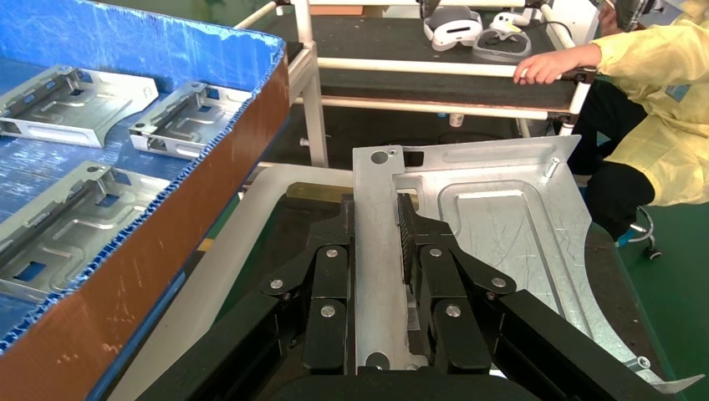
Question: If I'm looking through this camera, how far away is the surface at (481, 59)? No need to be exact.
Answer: Somewhere near 108 cm.

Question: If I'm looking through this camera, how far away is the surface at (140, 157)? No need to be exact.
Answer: Somewhere near 35 cm.

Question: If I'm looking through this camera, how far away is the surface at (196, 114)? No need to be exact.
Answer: Somewhere near 41 cm.

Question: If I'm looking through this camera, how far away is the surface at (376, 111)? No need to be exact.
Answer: Somewhere near 169 cm.

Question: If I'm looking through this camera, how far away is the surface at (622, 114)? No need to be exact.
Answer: Somewhere near 139 cm.

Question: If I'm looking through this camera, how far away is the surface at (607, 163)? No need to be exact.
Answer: Somewhere near 118 cm.

